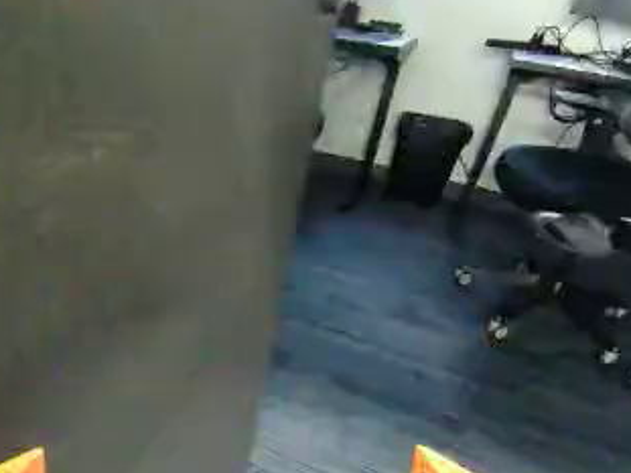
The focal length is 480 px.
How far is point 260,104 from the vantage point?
421 mm

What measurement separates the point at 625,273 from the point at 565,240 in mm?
934

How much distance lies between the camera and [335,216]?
2.59 m

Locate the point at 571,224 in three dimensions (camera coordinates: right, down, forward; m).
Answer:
(0.803, -0.018, 1.799)

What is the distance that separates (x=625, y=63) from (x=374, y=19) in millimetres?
1132

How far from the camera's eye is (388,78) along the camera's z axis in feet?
9.19

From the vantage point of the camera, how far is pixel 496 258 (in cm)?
244.3

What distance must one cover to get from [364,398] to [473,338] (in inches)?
22.70

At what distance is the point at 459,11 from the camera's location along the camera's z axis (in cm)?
276.0

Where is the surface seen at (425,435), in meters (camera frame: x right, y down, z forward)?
(0.303, 0.544, 1.333)

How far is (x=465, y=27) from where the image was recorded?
9.109 feet

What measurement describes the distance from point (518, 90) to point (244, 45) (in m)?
2.69

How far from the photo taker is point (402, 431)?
1.33m

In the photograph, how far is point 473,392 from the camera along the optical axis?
5.072 feet

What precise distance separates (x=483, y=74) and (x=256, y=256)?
2555 mm

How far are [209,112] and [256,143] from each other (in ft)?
0.41

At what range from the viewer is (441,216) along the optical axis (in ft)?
9.23

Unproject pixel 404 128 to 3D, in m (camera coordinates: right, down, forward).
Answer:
(0.427, -0.524, 2.815)
